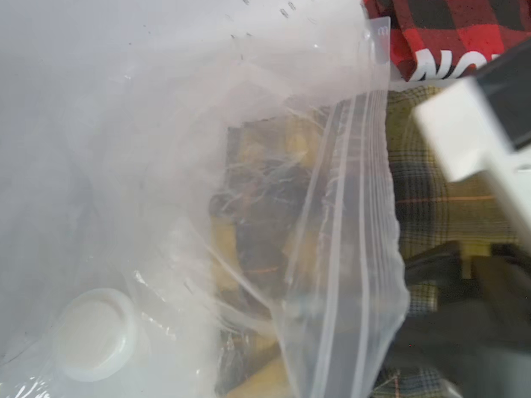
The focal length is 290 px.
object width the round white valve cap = 5.6 cm
